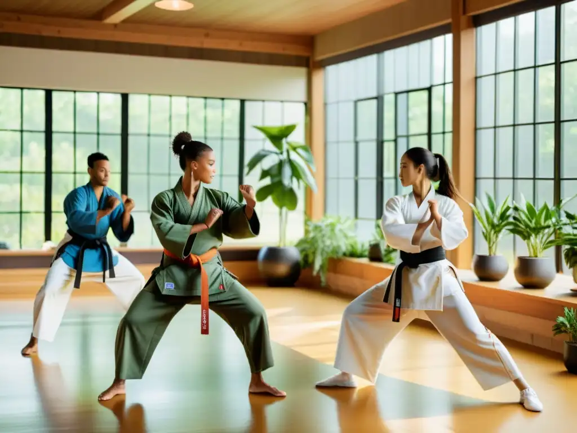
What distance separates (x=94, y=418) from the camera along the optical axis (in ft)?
10.9

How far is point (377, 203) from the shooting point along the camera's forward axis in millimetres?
7527

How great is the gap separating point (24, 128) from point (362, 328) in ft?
16.1

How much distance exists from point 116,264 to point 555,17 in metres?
3.42

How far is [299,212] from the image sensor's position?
855 centimetres

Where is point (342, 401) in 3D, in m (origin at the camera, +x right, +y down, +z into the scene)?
(0.25, 0.86, 3.62)

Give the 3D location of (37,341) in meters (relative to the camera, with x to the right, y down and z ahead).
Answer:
(-1.51, 0.75, 4.68)

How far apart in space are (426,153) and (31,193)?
4985 millimetres

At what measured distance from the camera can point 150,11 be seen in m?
7.20

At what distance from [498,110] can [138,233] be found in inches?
151

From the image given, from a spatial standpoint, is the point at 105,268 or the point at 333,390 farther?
the point at 105,268

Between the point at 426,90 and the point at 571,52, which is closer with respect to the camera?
the point at 571,52

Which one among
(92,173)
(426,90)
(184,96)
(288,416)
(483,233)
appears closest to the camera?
(288,416)

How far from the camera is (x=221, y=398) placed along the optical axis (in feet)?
12.0

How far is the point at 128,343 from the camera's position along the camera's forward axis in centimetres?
359

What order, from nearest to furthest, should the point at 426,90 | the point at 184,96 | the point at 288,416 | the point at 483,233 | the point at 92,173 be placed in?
the point at 288,416, the point at 92,173, the point at 483,233, the point at 426,90, the point at 184,96

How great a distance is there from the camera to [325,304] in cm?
668

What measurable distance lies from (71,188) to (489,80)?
4.10m

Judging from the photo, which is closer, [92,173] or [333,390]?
[333,390]

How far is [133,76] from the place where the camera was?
776 centimetres

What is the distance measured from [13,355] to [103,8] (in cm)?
367

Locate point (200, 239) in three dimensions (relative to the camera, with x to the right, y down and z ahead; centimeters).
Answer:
(-41, 11, 363)

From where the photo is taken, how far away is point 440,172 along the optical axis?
375cm
